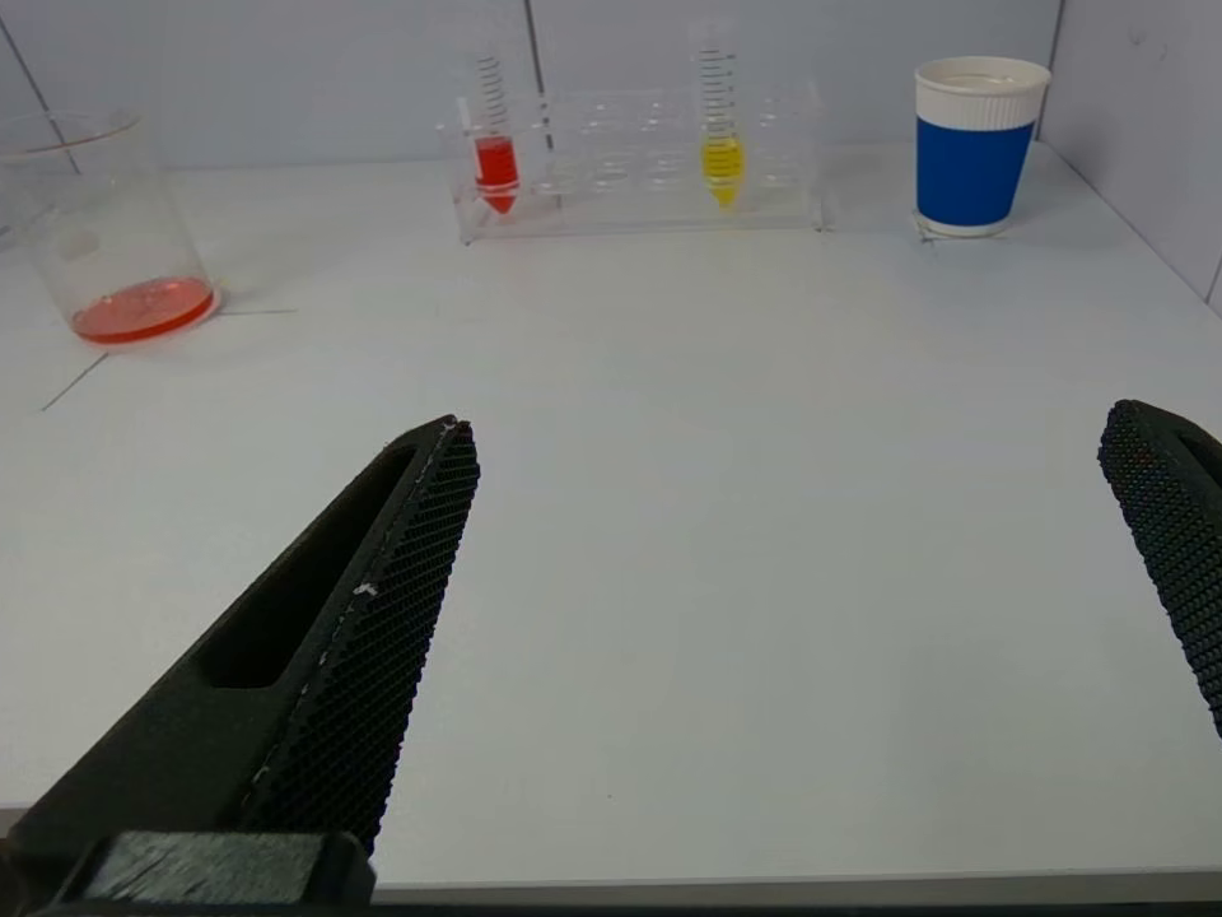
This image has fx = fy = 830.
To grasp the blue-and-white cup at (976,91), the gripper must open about 6.4 centimetres.
